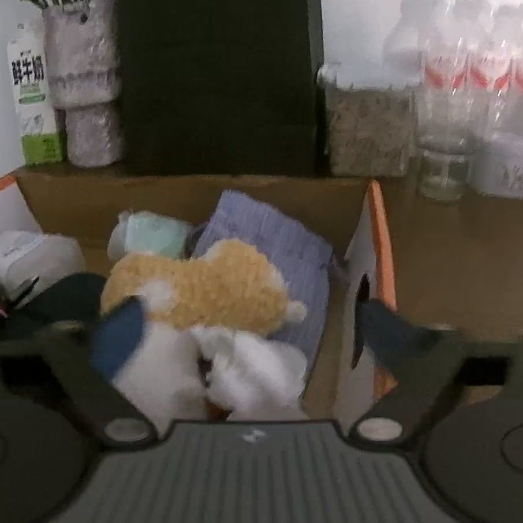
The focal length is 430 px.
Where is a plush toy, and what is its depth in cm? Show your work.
Location: (233, 289)
Edges: (109, 277), (287, 290)
Apparent span = sqrt((287 - 109)^2 + (290 - 277)^2) = 178 px
True span: about 9.6 cm
Depth = focal length * true span / apparent span = 430 * 9.6 / 178 = 23.2 cm
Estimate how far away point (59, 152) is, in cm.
63.8
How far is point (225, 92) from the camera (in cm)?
50.1
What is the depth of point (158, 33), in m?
0.497
